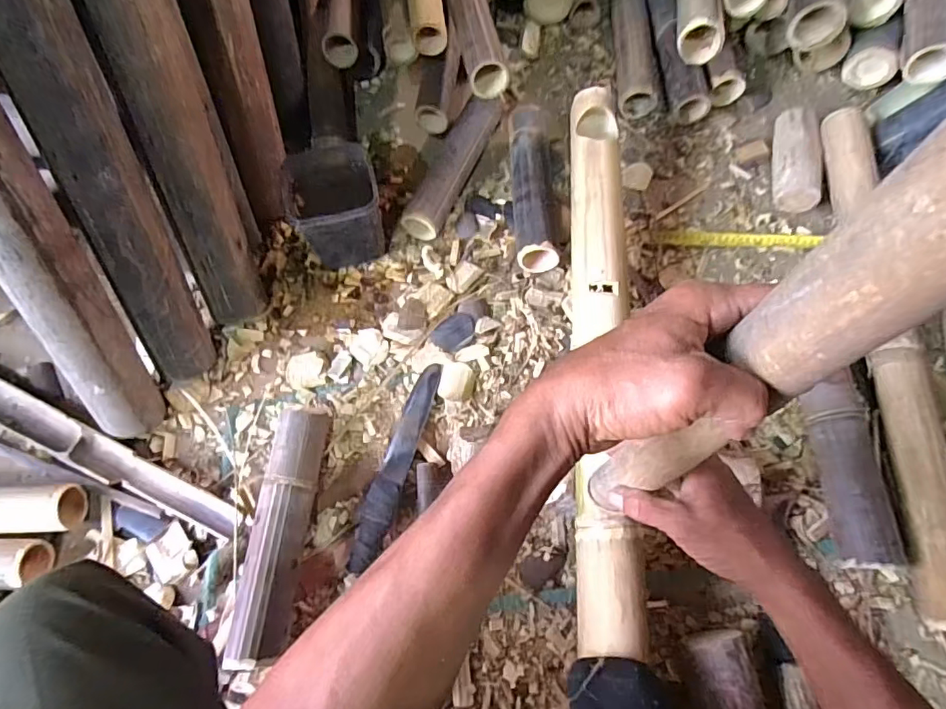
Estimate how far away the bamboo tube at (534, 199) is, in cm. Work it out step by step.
Edges: (527, 103), (538, 275)
True span ≈ 24.5 cm
Span in pixels = √((538 − 527)² + (275 − 103)²) = 172 px
Focal length ≈ 530 px
Depth = focal length × true span ÷ span in pixels = 530 × 24.5 ÷ 172 = 75.5 cm
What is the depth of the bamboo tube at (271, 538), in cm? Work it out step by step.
Edges: (302, 408), (252, 666)
True span ≈ 28.8 cm
Span in pixels = √((302 − 252)² + (666 − 408)²) = 263 px
Depth = focal length × true span ÷ span in pixels = 530 × 28.8 ÷ 263 = 58.0 cm
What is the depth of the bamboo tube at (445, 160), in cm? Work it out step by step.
Edges: (488, 100), (413, 237)
True span ≈ 23.3 cm
Span in pixels = √((488 − 413)² + (237 − 100)²) = 156 px
Depth = focal length × true span ÷ span in pixels = 530 × 23.3 ÷ 156 = 79.2 cm
